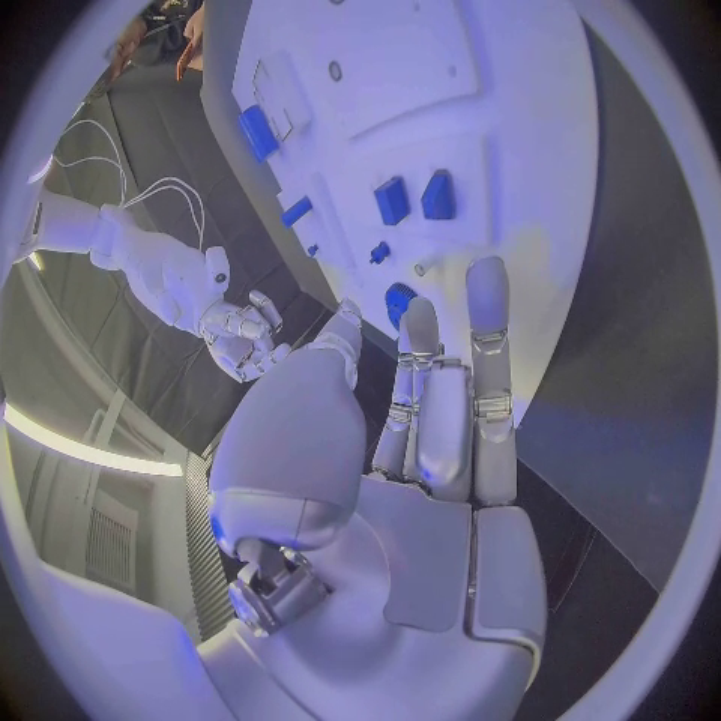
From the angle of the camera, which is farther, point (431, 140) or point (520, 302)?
point (520, 302)

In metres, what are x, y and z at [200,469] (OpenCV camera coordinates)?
(-1.262, 0.661, 1.187)

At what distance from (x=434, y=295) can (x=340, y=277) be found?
0.695 feet

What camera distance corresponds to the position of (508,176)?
6.8cm

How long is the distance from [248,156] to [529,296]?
516mm

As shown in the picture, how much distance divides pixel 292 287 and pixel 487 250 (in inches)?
53.48

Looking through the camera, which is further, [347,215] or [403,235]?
[347,215]

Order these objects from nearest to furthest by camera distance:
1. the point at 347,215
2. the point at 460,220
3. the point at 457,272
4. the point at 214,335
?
1. the point at 460,220
2. the point at 457,272
3. the point at 347,215
4. the point at 214,335

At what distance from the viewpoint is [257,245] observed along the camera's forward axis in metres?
0.989

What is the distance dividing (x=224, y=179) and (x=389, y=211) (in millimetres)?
1126

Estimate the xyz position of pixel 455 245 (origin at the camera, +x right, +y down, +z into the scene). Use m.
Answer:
(0.064, -0.066, 0.125)

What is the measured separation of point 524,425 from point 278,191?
1.583 feet

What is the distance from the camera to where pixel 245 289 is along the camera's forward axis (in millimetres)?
1037

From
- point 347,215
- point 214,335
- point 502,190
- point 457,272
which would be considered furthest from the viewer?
point 214,335

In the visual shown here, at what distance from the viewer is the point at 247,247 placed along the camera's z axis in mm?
945

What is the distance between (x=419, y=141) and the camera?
0.087 metres

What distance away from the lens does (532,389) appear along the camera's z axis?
0.444 feet

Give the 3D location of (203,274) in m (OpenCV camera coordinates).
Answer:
(-0.243, -0.108, 0.241)

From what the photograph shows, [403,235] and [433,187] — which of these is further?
[403,235]

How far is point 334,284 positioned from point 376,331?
0.398ft

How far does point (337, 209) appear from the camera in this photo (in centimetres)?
20.9

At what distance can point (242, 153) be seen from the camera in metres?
0.318

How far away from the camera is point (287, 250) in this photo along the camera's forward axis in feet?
1.793
